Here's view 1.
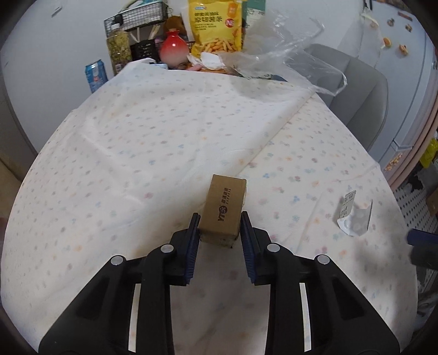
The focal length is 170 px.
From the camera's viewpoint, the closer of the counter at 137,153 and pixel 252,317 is pixel 252,317.
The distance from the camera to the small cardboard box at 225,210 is 4 in.
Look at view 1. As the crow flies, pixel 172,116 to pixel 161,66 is 7 in.
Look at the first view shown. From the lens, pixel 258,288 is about 4 in away.
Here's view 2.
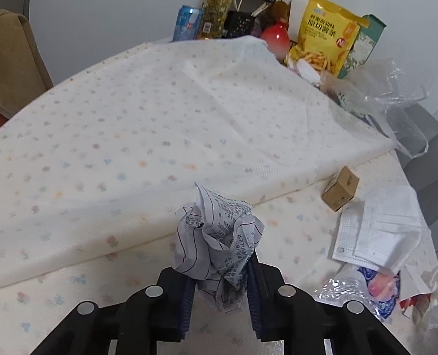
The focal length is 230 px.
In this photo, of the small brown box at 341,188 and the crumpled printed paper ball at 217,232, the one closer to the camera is the crumpled printed paper ball.
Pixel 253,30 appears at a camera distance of 26 in.
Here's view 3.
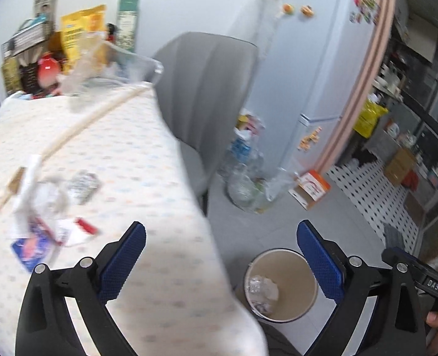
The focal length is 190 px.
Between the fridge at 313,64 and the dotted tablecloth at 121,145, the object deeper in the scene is the fridge.
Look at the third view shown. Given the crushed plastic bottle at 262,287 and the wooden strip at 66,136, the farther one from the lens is the crushed plastic bottle.
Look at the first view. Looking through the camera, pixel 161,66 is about 12 in away.
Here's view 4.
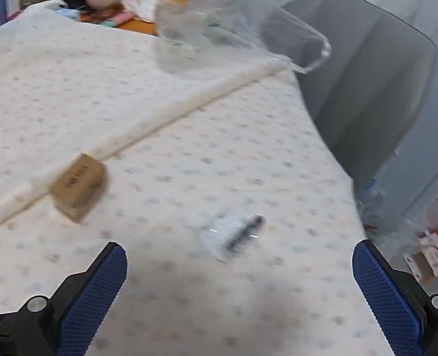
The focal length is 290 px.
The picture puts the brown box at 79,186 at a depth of 8 in.
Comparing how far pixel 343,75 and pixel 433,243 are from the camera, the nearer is pixel 343,75.
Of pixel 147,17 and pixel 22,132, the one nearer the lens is pixel 22,132.
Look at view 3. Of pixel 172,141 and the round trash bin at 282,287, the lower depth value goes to pixel 172,141.
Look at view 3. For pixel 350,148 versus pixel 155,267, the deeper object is pixel 350,148.
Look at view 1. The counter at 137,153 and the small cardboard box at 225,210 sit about 6 in from each other.
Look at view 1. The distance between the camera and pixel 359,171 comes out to 7 in.
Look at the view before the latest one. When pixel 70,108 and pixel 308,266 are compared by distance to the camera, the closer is pixel 70,108.
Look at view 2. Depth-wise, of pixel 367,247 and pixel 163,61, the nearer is pixel 367,247.
